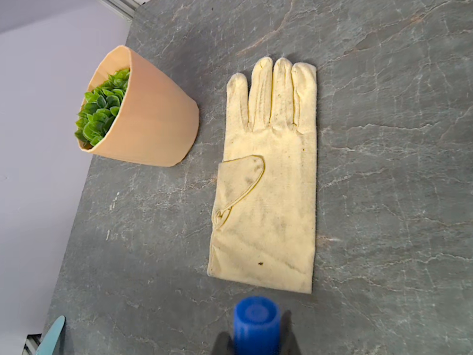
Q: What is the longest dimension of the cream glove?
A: Roughly 23.0 centimetres at its longest.
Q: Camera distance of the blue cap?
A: It's roughly 8.3 centimetres from the lens.
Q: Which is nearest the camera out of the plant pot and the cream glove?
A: The cream glove.
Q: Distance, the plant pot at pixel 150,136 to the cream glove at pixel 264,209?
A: Around 17.2 centimetres, point to point.
